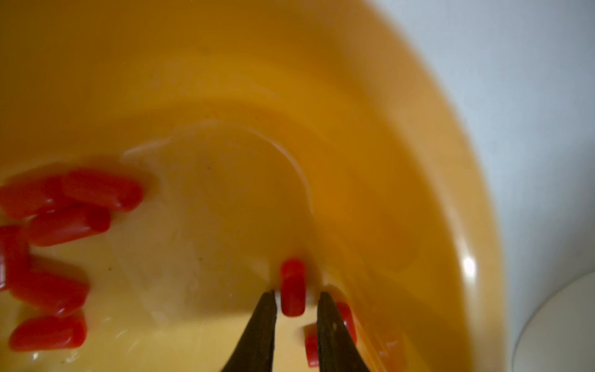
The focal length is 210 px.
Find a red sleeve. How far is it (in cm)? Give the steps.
Pixel: (292, 279)
Edges: (280, 287), (306, 288)
Size in pixels = √((306 - 280)² + (288 - 287)²) = 26 px
True size ≈ 1.1 cm
Distance from the camera = focal length · true size / size in pixels = 210 · 1.1 / 26 = 8.9 cm
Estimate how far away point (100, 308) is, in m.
0.090
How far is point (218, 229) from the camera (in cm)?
8.6
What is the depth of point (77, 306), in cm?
8.4
